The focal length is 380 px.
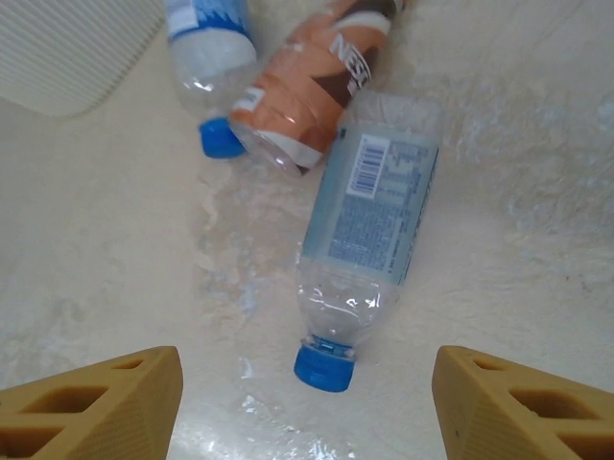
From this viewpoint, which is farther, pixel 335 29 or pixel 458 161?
pixel 458 161

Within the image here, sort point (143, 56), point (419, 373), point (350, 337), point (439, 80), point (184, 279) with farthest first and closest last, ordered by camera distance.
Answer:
1. point (143, 56)
2. point (184, 279)
3. point (439, 80)
4. point (419, 373)
5. point (350, 337)

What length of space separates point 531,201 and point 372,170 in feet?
0.343

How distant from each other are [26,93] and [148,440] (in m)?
0.297

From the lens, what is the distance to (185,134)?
0.288 metres

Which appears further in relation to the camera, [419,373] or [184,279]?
[184,279]

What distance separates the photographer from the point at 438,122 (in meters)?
0.200

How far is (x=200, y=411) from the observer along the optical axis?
0.823ft

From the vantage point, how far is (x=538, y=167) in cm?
22.4

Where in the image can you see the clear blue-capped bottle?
(369,228)

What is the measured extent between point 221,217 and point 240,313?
6.9cm

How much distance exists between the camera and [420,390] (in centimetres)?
22.1

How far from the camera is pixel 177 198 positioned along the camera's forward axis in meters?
0.281

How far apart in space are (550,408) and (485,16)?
0.842 feet

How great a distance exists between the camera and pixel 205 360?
10.07 inches

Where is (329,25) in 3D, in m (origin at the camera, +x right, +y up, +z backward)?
(0.014, 0.114, -0.212)

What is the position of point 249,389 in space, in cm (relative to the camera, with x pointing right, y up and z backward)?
(-3.6, -10.5, -24.5)

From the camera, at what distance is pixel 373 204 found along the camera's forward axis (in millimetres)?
190
